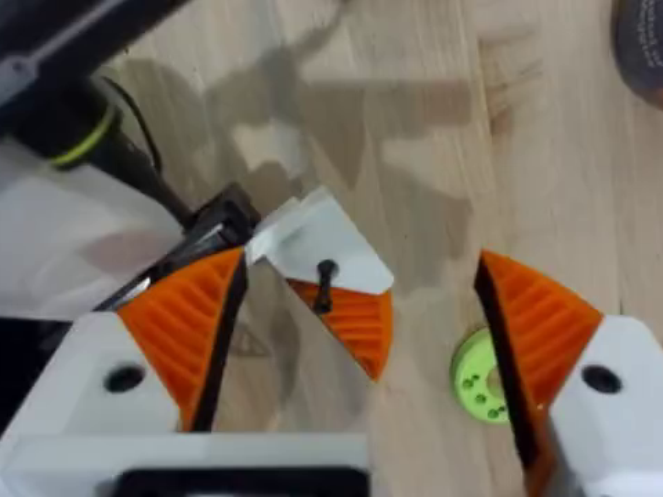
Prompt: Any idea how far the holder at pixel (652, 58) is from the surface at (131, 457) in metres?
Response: 0.368 metres

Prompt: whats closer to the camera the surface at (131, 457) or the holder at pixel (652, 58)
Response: the surface at (131, 457)

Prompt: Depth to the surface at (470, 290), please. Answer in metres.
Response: 0.416 metres

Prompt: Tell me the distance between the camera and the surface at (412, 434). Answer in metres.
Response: 0.455 metres

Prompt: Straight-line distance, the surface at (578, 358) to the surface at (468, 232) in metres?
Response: 0.289 metres

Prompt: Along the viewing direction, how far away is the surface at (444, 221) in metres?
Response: 0.399 metres

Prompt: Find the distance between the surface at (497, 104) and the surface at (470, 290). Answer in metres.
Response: 0.150 metres

